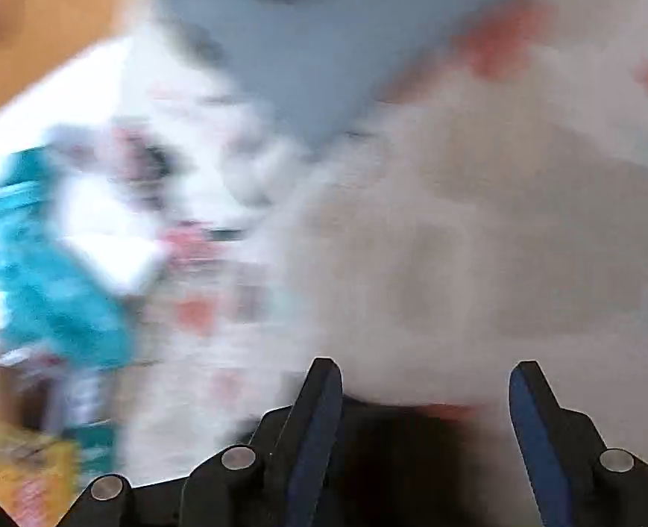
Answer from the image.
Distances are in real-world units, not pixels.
Give an estimate of the distance between pixel (491,56) and pixel (554,39).
0.065 m
How far off is pixel (473,245) from whoever took this picture?
0.269 m
Which one is closer to the lens, pixel (491,56) or pixel (118,116), in this image?
pixel (491,56)
Between pixel (546,256) and pixel (362,338), which is further from where the shot was taken?
pixel (362,338)
Find the distance between pixel (554,39) and the camera.
0.264 m
Find the distance between pixel (555,177) and the camera.
0.231 m
Estimate the distance that separates pixel (362,338) and pixel (473,245).
0.113 m
